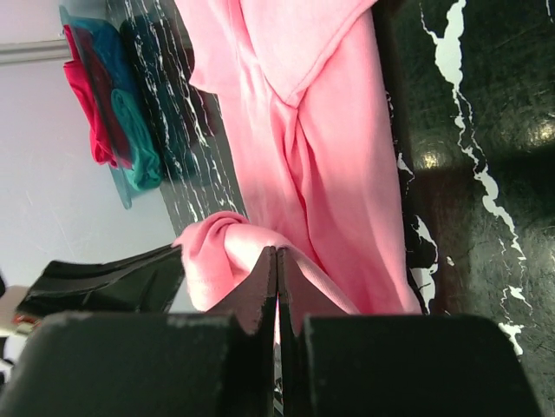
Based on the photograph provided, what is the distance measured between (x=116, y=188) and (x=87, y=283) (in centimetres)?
56.2

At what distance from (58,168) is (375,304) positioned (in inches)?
29.73

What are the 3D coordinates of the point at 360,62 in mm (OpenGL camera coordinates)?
(35, 67, -150)

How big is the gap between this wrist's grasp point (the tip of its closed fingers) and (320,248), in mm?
71

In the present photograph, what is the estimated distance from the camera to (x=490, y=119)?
121mm

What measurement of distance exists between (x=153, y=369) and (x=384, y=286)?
170mm

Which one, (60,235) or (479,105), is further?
(60,235)

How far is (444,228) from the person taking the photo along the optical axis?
6.03 inches

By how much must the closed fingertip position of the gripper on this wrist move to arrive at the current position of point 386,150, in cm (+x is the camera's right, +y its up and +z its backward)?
(5.1, 4.8, -1.0)

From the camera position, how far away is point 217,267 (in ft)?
0.731

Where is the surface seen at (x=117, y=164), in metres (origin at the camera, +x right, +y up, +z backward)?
(-0.279, 0.081, -0.577)

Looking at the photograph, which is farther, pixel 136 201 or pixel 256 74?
pixel 136 201

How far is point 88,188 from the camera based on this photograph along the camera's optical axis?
743 millimetres

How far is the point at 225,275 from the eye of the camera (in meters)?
0.224

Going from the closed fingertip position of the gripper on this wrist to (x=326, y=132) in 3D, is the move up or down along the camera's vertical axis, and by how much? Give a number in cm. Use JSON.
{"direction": "up", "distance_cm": 6.3}

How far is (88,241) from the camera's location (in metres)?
0.745

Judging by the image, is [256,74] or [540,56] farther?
[256,74]

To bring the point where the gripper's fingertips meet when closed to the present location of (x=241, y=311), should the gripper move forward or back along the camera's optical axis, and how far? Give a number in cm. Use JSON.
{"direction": "back", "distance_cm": 6.8}

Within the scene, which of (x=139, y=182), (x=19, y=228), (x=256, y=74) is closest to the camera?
(x=256, y=74)

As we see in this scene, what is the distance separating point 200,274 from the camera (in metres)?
0.224

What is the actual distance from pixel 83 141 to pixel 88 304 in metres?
0.596

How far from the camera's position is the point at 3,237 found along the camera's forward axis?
675 millimetres

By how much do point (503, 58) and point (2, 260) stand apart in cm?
86.0

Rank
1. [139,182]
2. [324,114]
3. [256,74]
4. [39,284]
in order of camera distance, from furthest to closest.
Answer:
[139,182]
[39,284]
[256,74]
[324,114]

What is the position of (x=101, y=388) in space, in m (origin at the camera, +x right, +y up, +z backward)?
(-0.016, -0.016, -0.030)

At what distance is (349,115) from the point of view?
0.165 metres

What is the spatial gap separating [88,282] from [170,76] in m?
0.281
